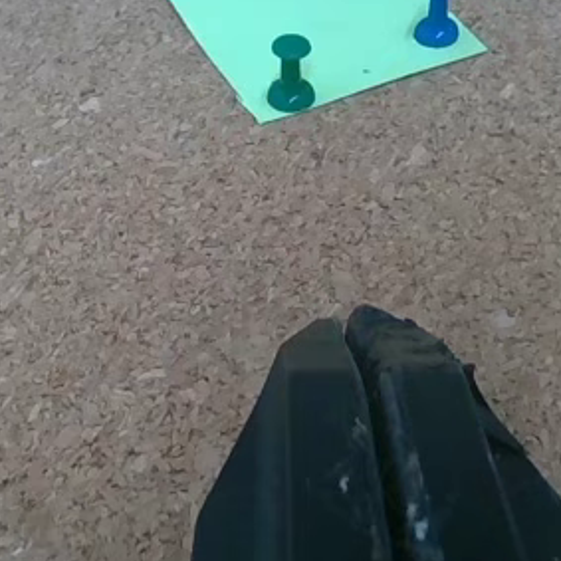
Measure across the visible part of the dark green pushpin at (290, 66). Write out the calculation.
Physical size ≈ 1.4 cm
Endpoints: (290, 34), (290, 112)
Apparent size = 112 - 34 = 78 px
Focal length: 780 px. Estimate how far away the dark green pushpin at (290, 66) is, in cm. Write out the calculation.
Distance = focal length × physical size / apparent size = 780 × 1.4 / 78 = 14.0 cm
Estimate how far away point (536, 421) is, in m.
0.10
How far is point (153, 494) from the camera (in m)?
0.10
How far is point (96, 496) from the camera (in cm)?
9.7
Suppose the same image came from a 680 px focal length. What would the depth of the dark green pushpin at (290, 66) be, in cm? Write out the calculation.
Distance = focal length × physical size / apparent size = 680 × 1.4 / 78 = 12.2 cm
